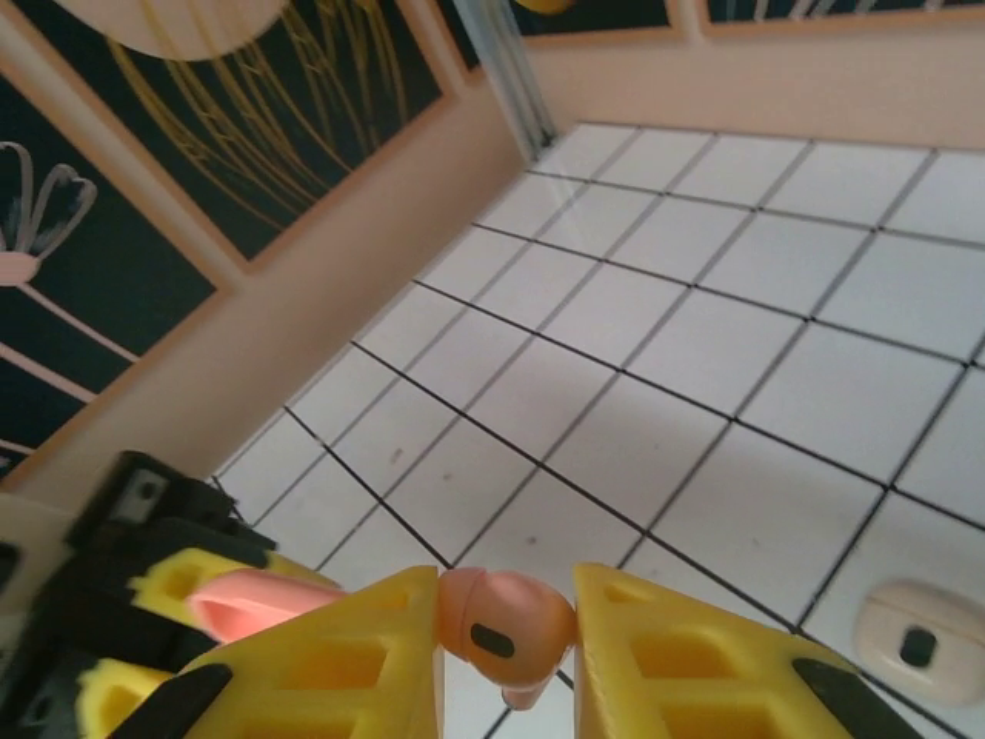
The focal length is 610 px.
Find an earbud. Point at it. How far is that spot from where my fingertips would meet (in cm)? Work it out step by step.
Where the fingertips would meet: at (505, 600), depth ≈ 9.3 cm
Earbud: at (504, 622), depth ≈ 8.1 cm
Ahead = object depth − fingertip depth = 8.1 − 9.3 = -1.2 cm
Right of the fingertips ≈ 0.0 cm
Down from the fingertips ≈ -0.2 cm
Total distance = √(ahead² + right² + down²) = √((-1.2)² + 0.0² + (-0.2)²) = 1.2 cm
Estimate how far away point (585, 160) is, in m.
0.707
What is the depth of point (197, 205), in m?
0.604
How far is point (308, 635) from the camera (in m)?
0.070
